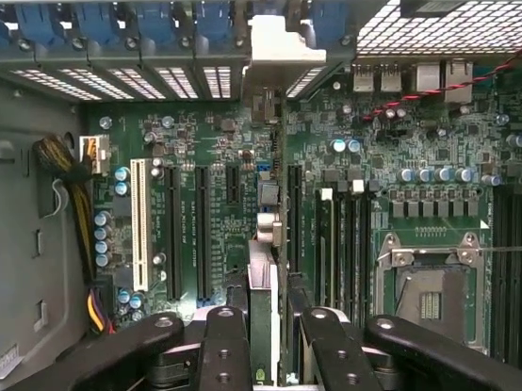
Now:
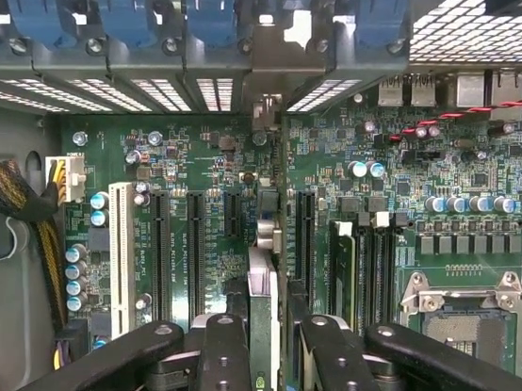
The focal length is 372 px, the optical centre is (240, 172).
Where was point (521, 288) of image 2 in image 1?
[479, 246]
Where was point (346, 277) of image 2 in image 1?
[327, 234]
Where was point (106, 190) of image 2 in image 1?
[127, 165]
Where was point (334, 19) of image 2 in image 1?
[301, 21]
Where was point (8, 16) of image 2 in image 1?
[70, 23]
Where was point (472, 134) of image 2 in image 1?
[436, 115]
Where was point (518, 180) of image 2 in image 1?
[476, 154]
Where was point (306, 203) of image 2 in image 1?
[295, 174]
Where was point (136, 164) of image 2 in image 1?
[152, 143]
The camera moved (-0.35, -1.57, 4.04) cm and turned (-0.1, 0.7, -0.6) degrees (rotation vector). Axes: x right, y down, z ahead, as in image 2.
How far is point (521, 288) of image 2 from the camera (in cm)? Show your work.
Same point in image 1: (479, 246)
Lens distortion: small
Without the rotation = (479, 246) rotated by (0.1, -0.7, 0.6) degrees = (472, 247)
Disparity in x = 472 - 521 = -49 px
Pixels from centre = 472 - 240 = 232 px
Depth = (focal length * move right - pixels from centre * move ahead) / disparity = (372 * (-0.35) - 232 * 4.04) / (-49) = (-130.2 - 937.28) / (-49) = -1067.48 / (-49) = 21.8 cm
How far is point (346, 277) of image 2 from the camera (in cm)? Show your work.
Same point in image 1: (327, 234)
Lens distortion: small
Without the rotation = (327, 234) rotated by (0.1, -0.7, 0.6) degrees = (322, 234)
Disparity in y = 234 - 277 = -43 px
Pixels from centre = 234 - 172 = 62 px
Depth = (focal length * move down - pixels from centre * move ahead) / disparity = (372 * (-1.57) - 62 * 4.04) / (-43) = (-584.04 - 250.48) / (-43) = -834.52 / (-43) = 19.4 cm
